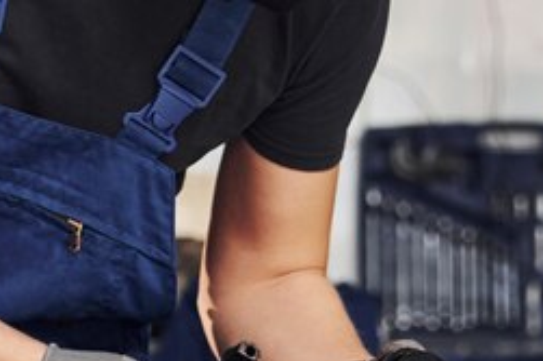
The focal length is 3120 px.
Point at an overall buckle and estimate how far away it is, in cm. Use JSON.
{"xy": [176, 98], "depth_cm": 224.0}
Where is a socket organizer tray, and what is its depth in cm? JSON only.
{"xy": [515, 236], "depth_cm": 417.9}
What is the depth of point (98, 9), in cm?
221.3
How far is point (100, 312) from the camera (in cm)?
226.4
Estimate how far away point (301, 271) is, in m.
2.449
